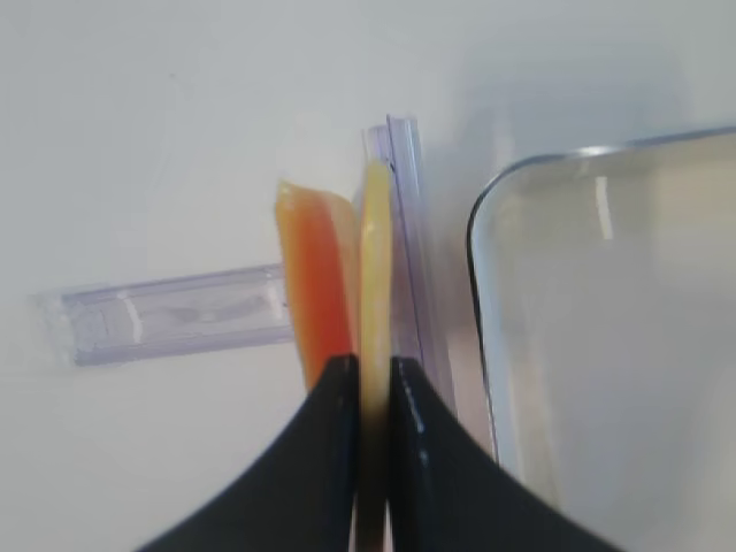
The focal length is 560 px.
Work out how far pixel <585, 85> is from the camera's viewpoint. Pixel <585, 85> sits about 219 millimetres away.
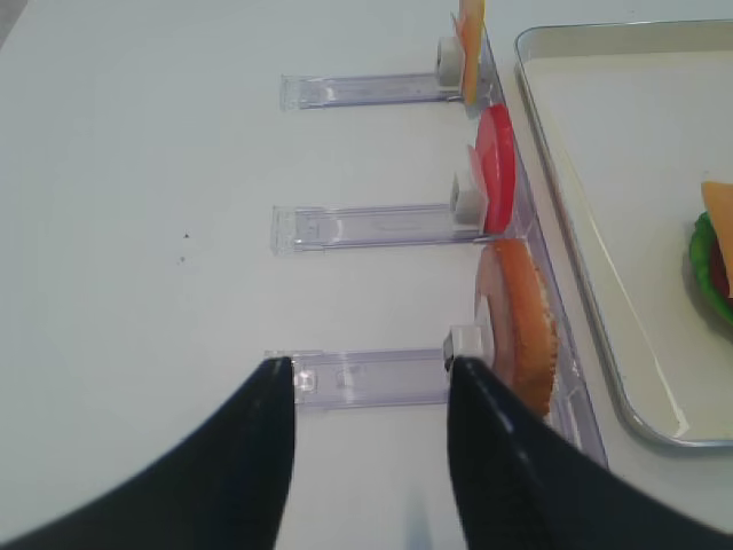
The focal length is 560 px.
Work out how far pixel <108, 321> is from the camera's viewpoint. Pixel <108, 321> sits about 358 millimetres away.
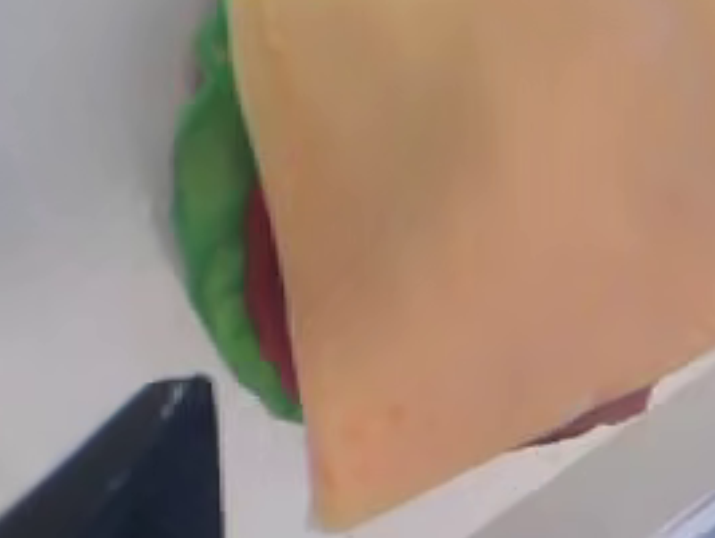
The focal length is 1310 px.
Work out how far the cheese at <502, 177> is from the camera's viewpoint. The cheese at <502, 177> sits about 200 millimetres away.
